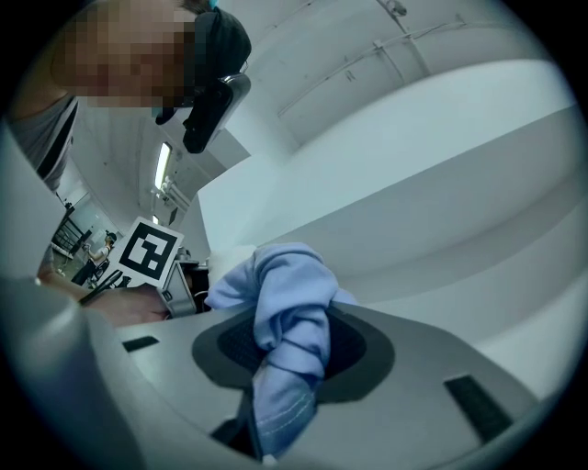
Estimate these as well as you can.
depth to point 304,301 (centimetres) = 8.3
point 380,151 depth (centimetres) = 18.5
d(point 378,256, point 254,109) (centimetres) = 149.3
point 239,195 camera depth (centimetres) = 47.5
point 378,256 depth estimate (centimetres) = 18.9
depth to point 412,173 (centimetres) = 11.1
